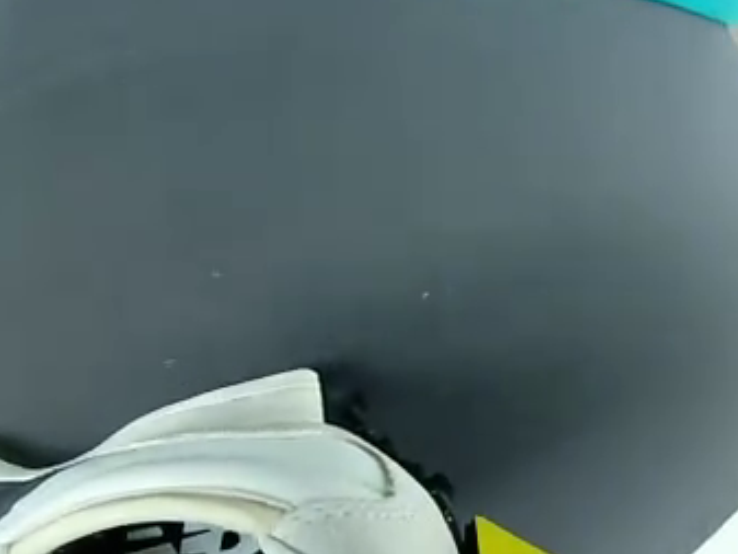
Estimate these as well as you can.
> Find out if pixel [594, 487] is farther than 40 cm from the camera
Nope
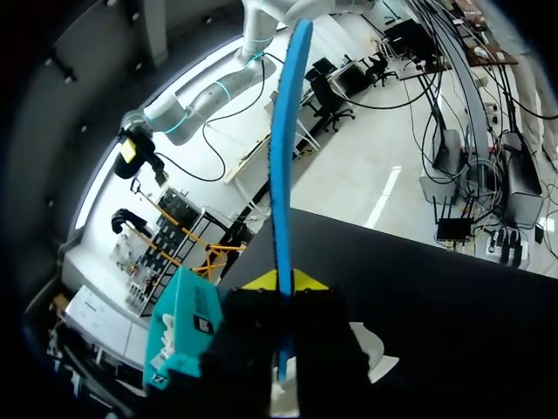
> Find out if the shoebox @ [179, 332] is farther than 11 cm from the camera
Yep
